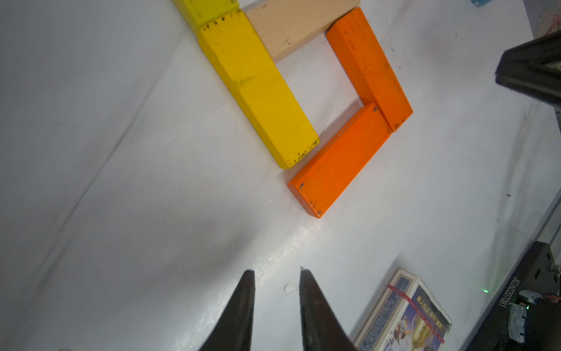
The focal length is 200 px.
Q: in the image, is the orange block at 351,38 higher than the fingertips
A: Yes
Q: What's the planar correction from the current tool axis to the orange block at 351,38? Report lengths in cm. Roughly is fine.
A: Right: 5cm / up: 10cm
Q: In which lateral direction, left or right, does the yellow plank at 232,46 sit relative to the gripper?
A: Left
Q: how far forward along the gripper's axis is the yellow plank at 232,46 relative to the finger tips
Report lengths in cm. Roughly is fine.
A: 7cm
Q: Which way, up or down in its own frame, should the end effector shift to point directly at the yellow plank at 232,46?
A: Up
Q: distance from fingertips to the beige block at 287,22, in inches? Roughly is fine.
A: 6in
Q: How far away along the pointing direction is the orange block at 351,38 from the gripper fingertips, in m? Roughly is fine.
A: 0.10m
